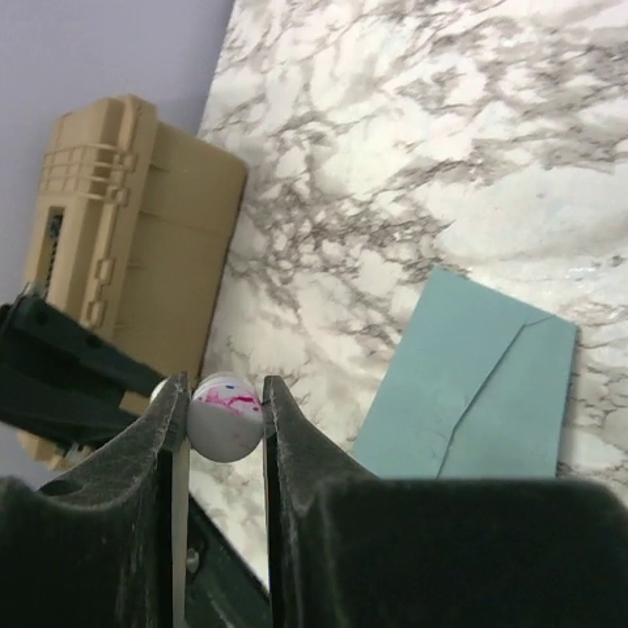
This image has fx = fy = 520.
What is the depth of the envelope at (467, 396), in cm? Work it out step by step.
Real span ≈ 14.9 cm
Opposite edges: (390, 364), (559, 434)
Apparent span = √((559 − 390)² + (434 − 364)²) = 183 px
Distance = focal length × real span / apparent span = 520 × 14.9 / 183 = 42.3 cm
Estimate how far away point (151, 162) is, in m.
0.591
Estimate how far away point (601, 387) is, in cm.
33.5
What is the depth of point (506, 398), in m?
0.382
